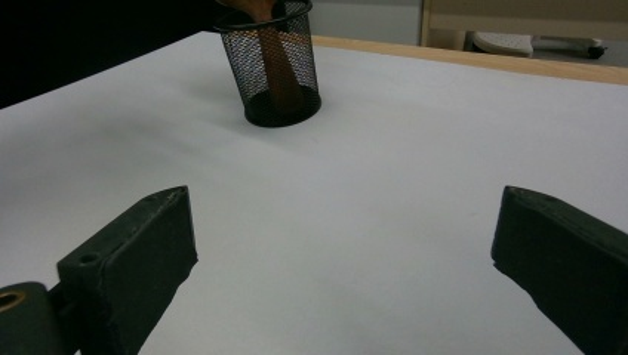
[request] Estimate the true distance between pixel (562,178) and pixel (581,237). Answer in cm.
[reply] approx. 18.8 cm
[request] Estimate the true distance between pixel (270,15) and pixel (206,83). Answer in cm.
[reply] approx. 16.7 cm
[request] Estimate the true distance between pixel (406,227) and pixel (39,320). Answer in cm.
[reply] approx. 18.5 cm
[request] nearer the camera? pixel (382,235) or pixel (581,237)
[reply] pixel (581,237)
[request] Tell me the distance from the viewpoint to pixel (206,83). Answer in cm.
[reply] approx. 43.2 cm
